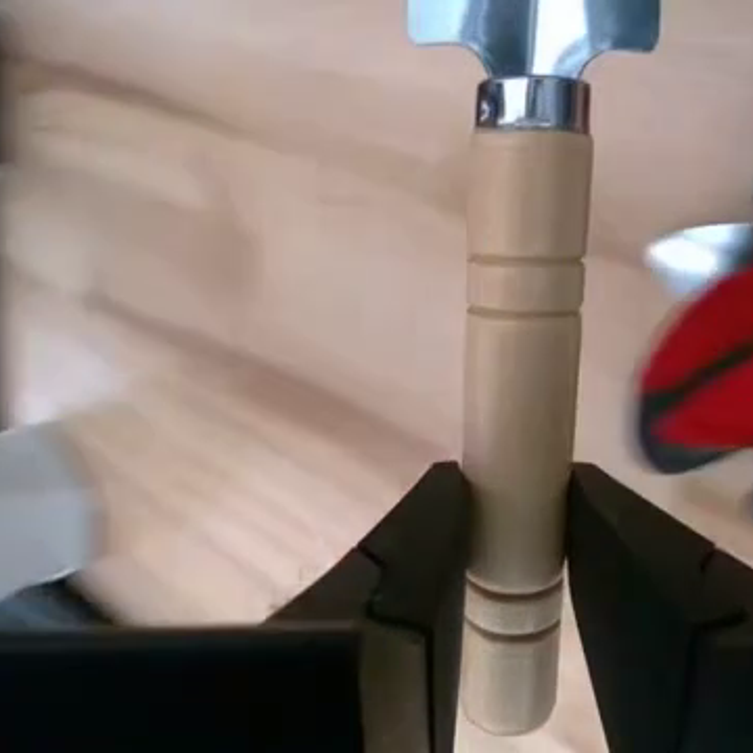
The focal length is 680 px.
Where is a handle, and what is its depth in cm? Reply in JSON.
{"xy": [530, 164], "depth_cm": 8.6}
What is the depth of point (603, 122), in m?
0.259
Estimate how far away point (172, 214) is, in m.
0.395
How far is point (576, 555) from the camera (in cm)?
9.3
